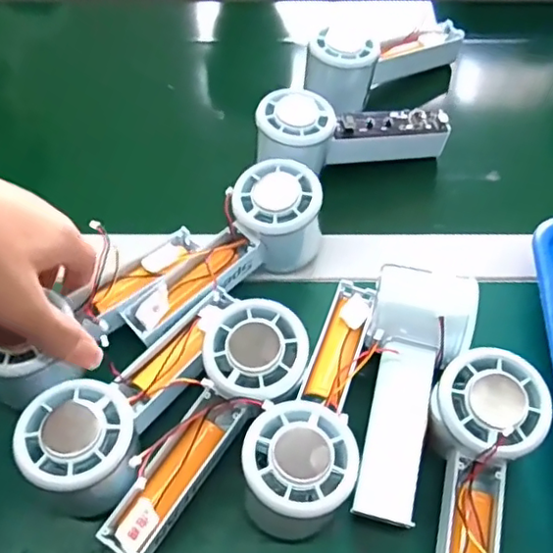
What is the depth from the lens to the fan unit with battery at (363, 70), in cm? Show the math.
Edge pixels: (305, 63), (457, 57)
Physical span across the line of sight: about 12.9 cm
Span in pixels = sqrt((457 - 305)^2 + (63 - 57)^2) = 152 px
Focal length: about 590 px
Distance from the camera = focal length * physical span / span in pixels = 590 * 12.9 / 152 = 50.1 cm
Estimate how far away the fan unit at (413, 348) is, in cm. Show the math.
Edge pixels: (437, 271), (378, 520)
Physical span across the line of sight: about 14.7 cm
Span in pixels = sqrt((437 - 378)^2 + (520 - 271)^2) = 256 px
Distance from the camera = focal length * physical span / span in pixels = 590 * 14.7 / 256 = 33.9 cm
